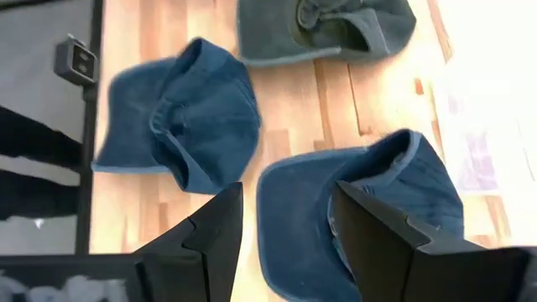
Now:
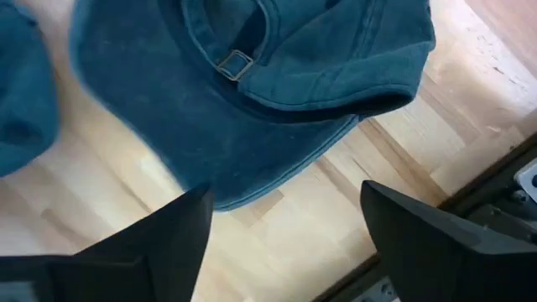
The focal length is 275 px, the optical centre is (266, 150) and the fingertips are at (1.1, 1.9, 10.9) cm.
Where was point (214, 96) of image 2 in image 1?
[316, 232]
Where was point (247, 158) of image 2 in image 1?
[313, 280]
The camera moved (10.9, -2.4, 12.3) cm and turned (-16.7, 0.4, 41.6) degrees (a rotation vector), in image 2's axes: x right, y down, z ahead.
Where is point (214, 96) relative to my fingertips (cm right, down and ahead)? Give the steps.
Same point in image 1: (316, 232)
Lens distortion: small
With the camera's turn undone = (316, 232) rotated by (16.7, -0.4, -41.6) degrees = (326, 105)
Parallax in x = 326 - 214 = 112 px
Pixels from centre = 326 - 266 = 60 px
Depth = (focal length * move right - pixels from centre * move ahead) / parallax = (275 * 10.9 - 60 * 12.3) / 112 = (2997.5 - 738) / 112 = 2259.5 / 112 = 20.2 cm
Right of the camera = (x - centre x) * depth / focal length = (214 - 266) * 20.2 / 275 = -3.8 cm
Down from the camera = (y - centre y) * depth / focal length = (96 - 150) * 20.2 / 275 = -4.0 cm
From the fingertips = (right, down, depth) - fingertips = (-3.8, -4.0, 20.2) - (1.1, 1.9, 10.9) = (-4.9, -5.9, 9.3) cm
Between the fingers? no
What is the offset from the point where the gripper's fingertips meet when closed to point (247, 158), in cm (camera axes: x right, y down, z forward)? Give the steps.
Same point in image 1: (313, 280)
Lens distortion: small
With the camera's turn undone = (313, 280) rotated by (16.7, -0.4, -41.6) degrees = (351, 141)
Parallax in x = 351 - 247 = 104 px
Pixels from centre = 351 - 266 = 85 px
Depth = (focal length * move right - pixels from centre * move ahead) / parallax = (275 * 10.9 - 85 * 12.3) / 104 = (2997.5 - 1045.5) / 104 = 1952 / 104 = 18.8 cm
Right of the camera = (x - centre x) * depth / focal length = (247 - 266) * 18.8 / 275 = -1.3 cm
Down from the camera = (y - centre y) * depth / focal length = (158 - 150) * 18.8 / 275 = 0.5 cm
From the fingertips = (right, down, depth) - fingertips = (-1.3, 0.5, 18.8) - (1.1, 1.9, 10.9) = (-2.4, -1.4, 7.9) cm
Between the fingers? no
